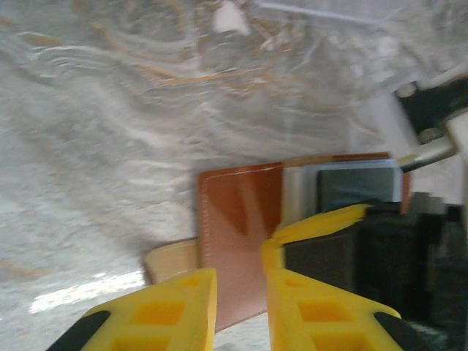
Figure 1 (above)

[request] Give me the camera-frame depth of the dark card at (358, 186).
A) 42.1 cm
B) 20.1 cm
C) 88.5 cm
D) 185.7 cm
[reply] B)
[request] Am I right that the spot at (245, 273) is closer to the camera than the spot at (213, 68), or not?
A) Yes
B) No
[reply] B)
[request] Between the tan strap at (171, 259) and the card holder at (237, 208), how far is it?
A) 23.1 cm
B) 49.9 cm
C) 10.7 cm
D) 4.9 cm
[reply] D)
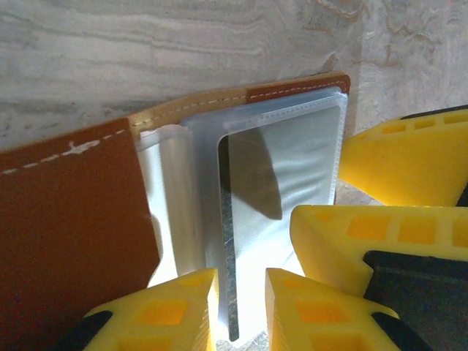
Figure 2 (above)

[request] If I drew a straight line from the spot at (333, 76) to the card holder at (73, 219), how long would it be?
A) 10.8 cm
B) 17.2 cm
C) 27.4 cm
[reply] A)
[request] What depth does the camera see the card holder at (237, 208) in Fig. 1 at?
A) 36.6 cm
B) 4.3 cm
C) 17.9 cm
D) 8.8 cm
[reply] C)
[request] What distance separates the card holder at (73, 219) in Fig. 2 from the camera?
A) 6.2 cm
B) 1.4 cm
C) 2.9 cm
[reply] A)
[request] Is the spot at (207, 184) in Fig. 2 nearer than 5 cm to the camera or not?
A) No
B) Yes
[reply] A)
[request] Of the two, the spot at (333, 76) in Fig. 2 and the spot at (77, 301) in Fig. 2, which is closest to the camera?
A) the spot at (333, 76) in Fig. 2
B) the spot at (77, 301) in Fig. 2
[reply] B)
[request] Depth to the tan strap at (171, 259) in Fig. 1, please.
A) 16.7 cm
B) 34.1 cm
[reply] A)
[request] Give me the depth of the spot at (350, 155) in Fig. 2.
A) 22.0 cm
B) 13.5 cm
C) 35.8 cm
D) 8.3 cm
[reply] B)
